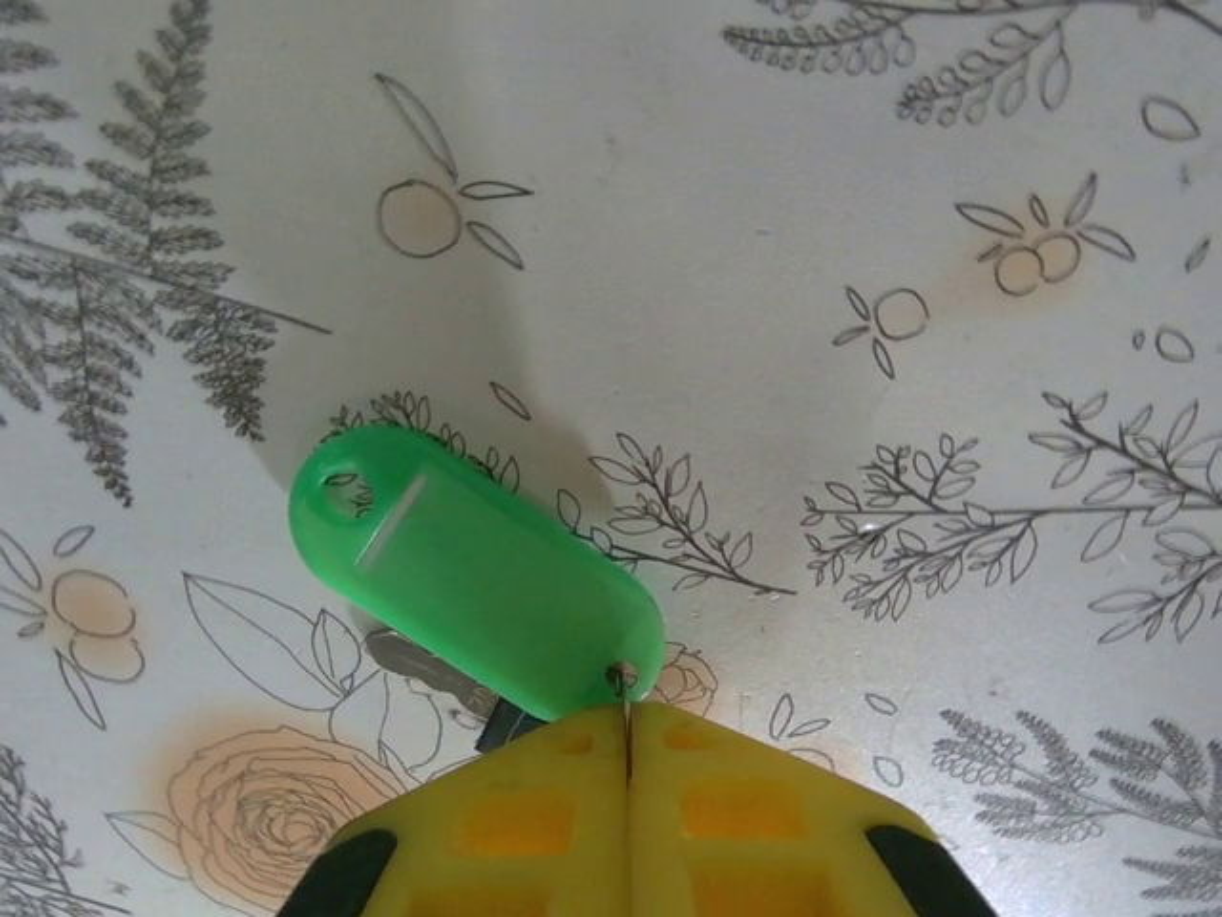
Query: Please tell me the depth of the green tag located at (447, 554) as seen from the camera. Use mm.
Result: Around 88 mm
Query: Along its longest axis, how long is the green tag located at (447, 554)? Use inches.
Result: Around 2.0 in
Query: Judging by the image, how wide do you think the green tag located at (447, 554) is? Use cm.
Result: Around 2.2 cm
